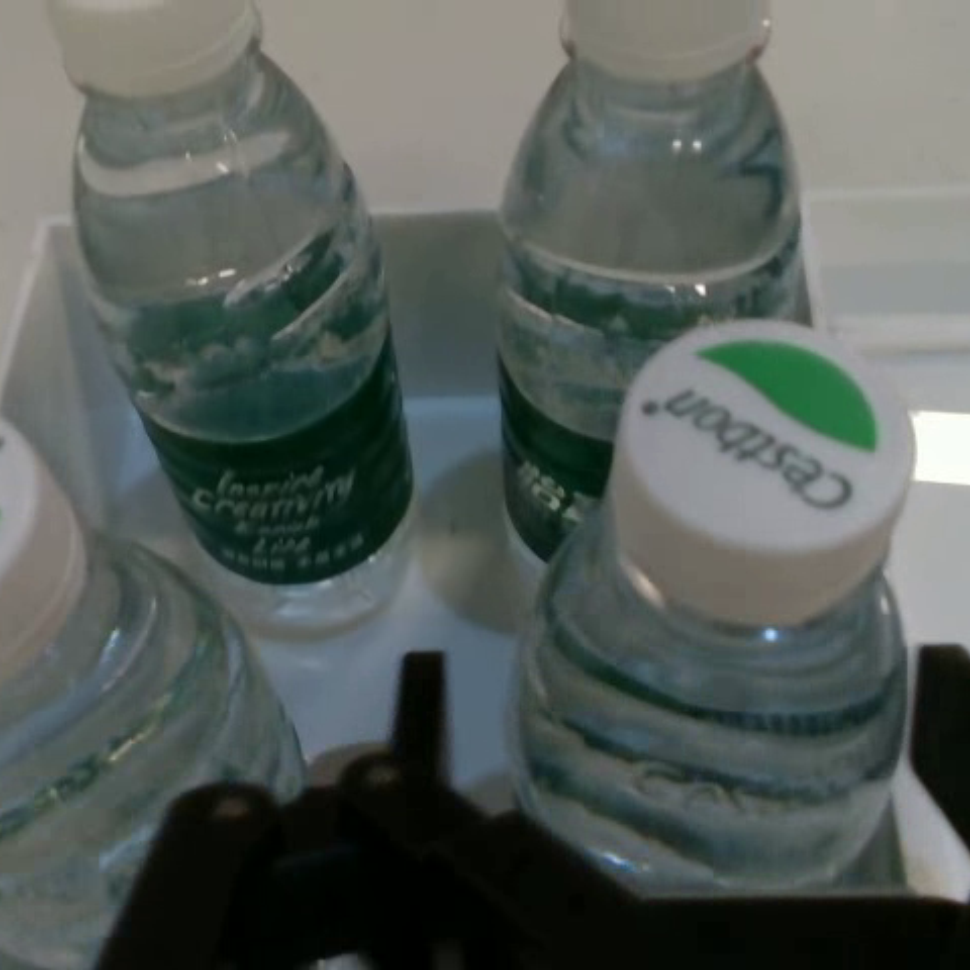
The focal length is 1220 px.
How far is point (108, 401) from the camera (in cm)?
36.1
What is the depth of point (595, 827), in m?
0.18
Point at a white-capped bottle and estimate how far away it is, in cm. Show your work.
Position in the image: (227, 241)
Opposite edges: (104, 333), (382, 272)
Apparent size = √((382 − 104)² + (333 − 272)²) = 285 px
True size ≈ 5.7 cm
Distance from the camera = focal length × true size ÷ apparent size = 1220 × 5.7 ÷ 285 = 24.4 cm
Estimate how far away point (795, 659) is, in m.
0.15
